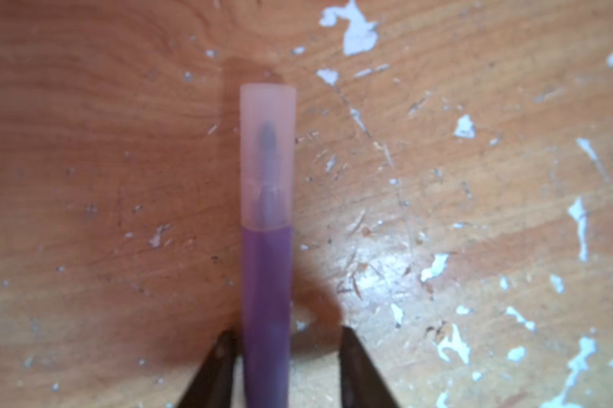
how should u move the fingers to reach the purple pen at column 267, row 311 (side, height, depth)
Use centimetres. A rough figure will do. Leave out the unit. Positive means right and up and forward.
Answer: 0, 2, 0
